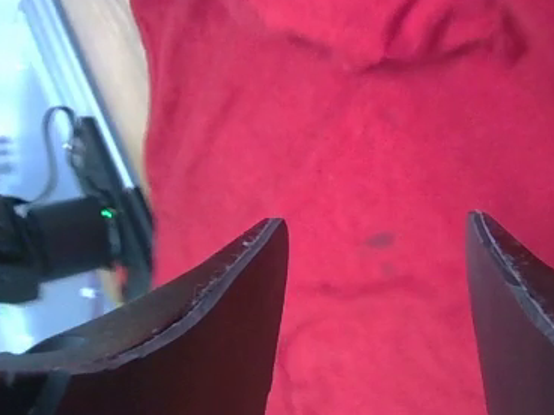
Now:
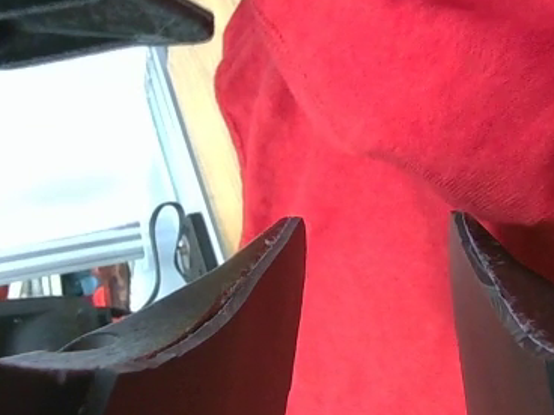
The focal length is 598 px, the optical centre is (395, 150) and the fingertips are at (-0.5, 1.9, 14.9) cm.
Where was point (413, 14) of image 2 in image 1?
out of view
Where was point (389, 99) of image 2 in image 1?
out of view
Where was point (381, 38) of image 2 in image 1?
out of view
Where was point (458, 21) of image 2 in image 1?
out of view
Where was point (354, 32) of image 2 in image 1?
out of view
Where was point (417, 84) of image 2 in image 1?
out of view
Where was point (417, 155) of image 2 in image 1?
[314, 28]
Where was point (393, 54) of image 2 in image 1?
out of view
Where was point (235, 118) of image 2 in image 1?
[148, 22]
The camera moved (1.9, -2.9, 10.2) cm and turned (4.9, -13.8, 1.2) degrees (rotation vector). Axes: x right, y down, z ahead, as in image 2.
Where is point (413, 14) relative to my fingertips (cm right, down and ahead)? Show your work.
Match in image 1: out of view, so can't triangulate
Estimated depth ≈ 13.9 cm
Right of the camera = (x − centre x) × depth / focal length = (413 − 395) × 13.9 / 598 = 0.4 cm
Down from the camera = (y − centre y) × depth / focal length = (14 − 150) × 13.9 / 598 = -3.2 cm
Offset = (right, down, depth) − fingertips = (0.4, -3.2, 13.9) − (-0.5, 1.9, 14.9) = (0.9, -5.1, -1.0) cm
Between the fingers? no
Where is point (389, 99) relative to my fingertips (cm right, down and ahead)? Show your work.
Match in image 1: out of view, so can't triangulate
Estimated depth ≈ 14.1 cm
Right of the camera = (x − centre x) × depth / focal length = (389 − 395) × 14.1 / 598 = -0.1 cm
Down from the camera = (y − centre y) × depth / focal length = (99 − 150) × 14.1 / 598 = -1.2 cm
Offset = (right, down, depth) − fingertips = (-0.1, -1.2, 14.1) − (-0.5, 1.9, 14.9) = (0.4, -3.1, -0.8) cm
Between the fingers? no
